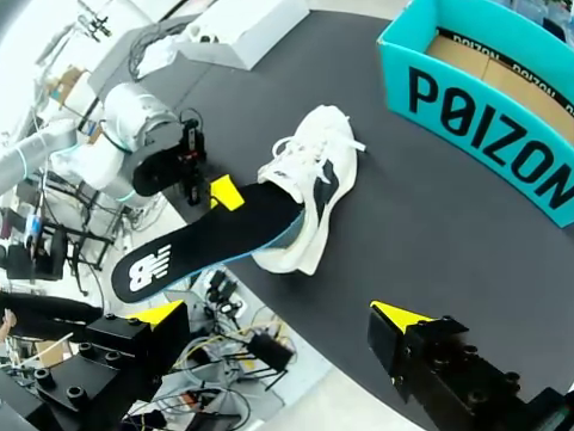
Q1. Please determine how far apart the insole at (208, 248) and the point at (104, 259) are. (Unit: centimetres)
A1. The distance is about 232.4 cm.

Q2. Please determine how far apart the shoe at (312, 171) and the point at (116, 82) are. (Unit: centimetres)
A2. The distance is about 150.1 cm.

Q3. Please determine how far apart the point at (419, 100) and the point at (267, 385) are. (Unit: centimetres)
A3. The distance is about 115.0 cm.

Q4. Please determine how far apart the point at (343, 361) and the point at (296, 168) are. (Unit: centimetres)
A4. The distance is about 29.1 cm.

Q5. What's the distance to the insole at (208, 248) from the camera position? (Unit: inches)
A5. It's 10.1 in away.

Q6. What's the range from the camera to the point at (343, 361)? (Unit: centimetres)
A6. That's 33.1 cm.

